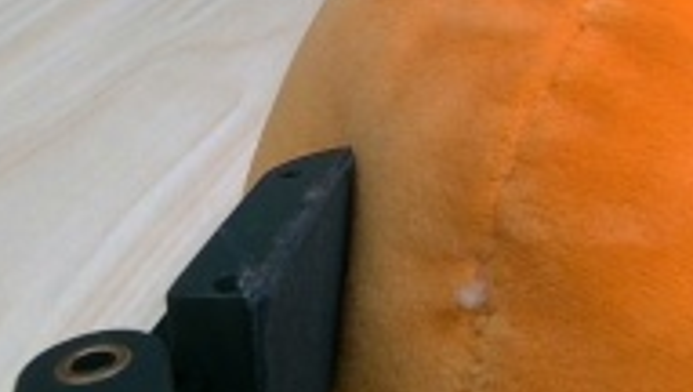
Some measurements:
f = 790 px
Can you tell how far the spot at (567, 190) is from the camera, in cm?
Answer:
7.2 cm
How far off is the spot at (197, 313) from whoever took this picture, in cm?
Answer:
6.8 cm
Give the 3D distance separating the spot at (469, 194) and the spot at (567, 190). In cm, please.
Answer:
1.0 cm
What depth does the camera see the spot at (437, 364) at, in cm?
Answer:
7.6 cm
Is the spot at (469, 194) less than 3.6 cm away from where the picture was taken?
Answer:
no
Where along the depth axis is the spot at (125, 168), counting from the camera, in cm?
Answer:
19.4 cm
